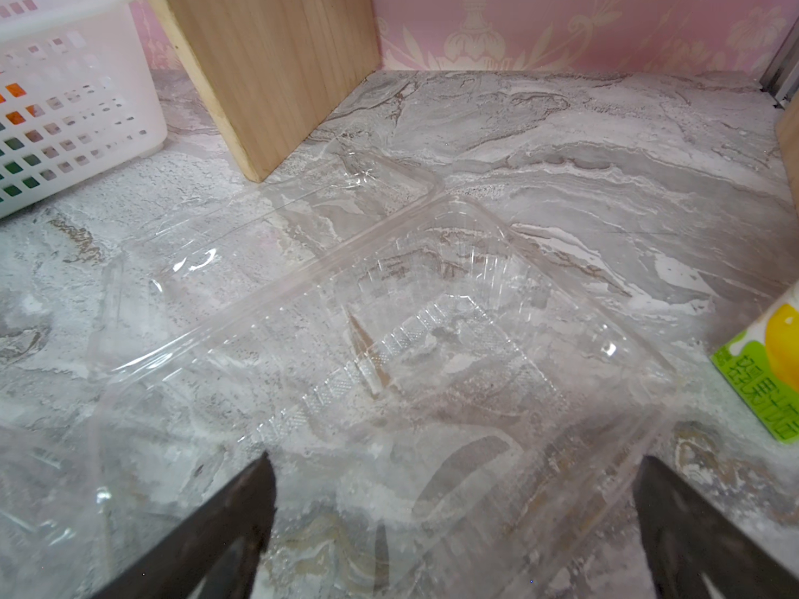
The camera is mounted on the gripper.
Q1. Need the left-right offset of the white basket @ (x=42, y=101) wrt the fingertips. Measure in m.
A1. left by 0.260 metres

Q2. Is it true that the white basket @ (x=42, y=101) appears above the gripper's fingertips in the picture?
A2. yes

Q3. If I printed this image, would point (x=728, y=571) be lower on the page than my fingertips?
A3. yes

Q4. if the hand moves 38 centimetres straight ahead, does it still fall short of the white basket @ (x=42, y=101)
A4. no

